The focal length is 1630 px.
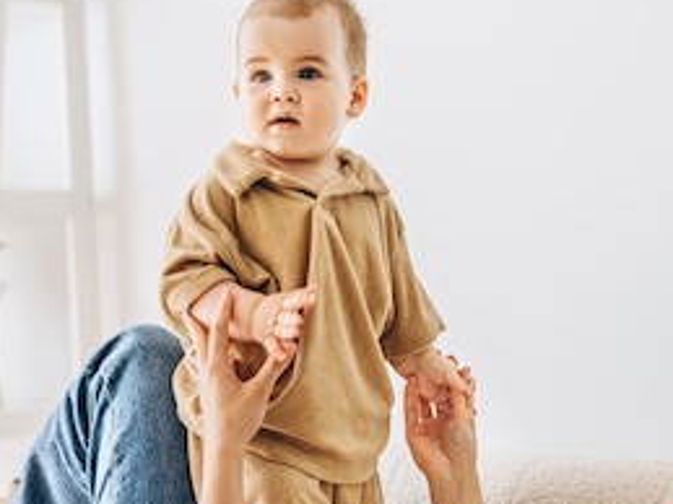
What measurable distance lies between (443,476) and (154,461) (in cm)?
30

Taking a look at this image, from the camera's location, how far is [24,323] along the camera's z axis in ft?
9.47

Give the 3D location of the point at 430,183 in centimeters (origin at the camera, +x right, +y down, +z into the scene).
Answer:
(12, -9, 212)

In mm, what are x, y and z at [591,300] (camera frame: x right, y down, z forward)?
(298, 56, 1907)

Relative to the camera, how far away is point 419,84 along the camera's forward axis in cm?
213

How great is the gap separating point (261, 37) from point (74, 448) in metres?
0.46

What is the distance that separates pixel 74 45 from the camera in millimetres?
2722

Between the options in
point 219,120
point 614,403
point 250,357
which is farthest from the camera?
point 219,120

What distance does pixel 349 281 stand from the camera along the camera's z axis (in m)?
1.63

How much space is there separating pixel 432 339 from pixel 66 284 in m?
1.21

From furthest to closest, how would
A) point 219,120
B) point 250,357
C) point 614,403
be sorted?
1. point 219,120
2. point 614,403
3. point 250,357

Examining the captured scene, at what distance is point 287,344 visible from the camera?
1421 mm

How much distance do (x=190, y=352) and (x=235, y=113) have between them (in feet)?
2.85

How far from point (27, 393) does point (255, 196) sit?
1400mm

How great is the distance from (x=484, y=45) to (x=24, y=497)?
79 centimetres

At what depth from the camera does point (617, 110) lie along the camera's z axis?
6.12 feet

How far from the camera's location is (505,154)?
2.01 meters

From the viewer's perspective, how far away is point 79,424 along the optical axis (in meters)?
1.69

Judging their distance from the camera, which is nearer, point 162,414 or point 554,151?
point 162,414

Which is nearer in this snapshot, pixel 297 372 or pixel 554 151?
pixel 297 372

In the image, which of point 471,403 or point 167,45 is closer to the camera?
point 471,403

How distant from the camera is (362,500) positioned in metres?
1.62

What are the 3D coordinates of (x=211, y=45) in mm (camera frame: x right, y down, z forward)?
(-186, -307, 2462)
